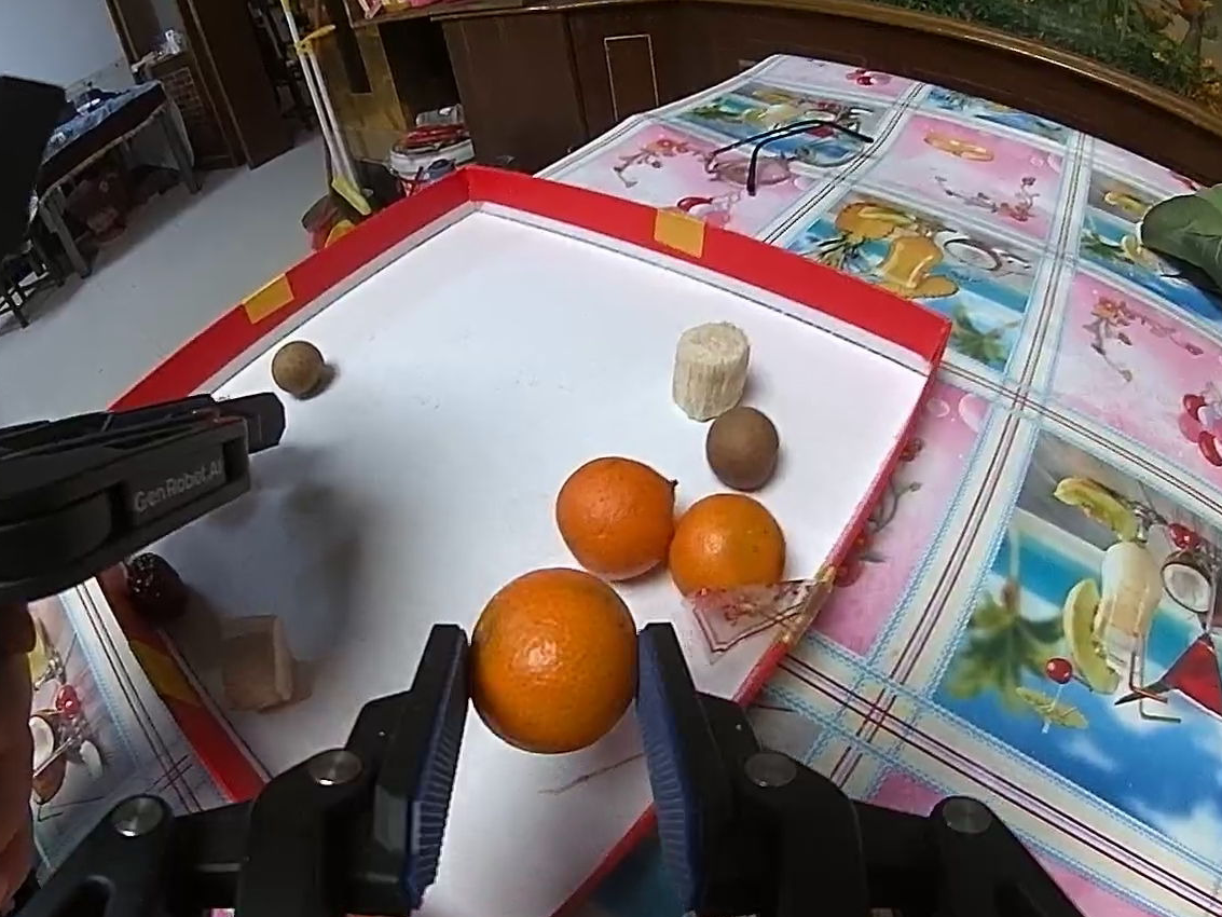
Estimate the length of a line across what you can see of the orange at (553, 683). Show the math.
Actual size ~ 3.3 cm
Endpoints: (553, 569), (553, 752)
Apparent size = 752 - 569 = 183 px
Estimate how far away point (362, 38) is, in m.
1.654
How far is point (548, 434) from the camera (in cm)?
22.6
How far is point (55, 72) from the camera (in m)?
2.891
